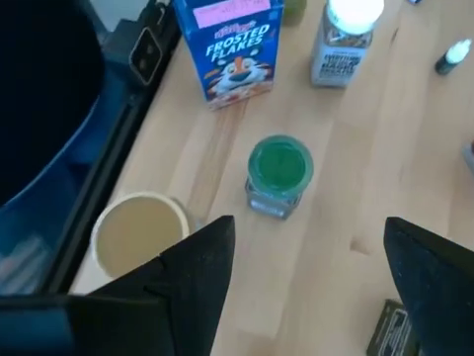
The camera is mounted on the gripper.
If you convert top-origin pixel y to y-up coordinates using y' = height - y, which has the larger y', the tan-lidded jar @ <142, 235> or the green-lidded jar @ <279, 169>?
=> the green-lidded jar
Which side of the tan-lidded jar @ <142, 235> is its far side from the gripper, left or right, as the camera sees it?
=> left
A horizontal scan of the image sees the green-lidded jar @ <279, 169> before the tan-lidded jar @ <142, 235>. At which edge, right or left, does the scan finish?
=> left
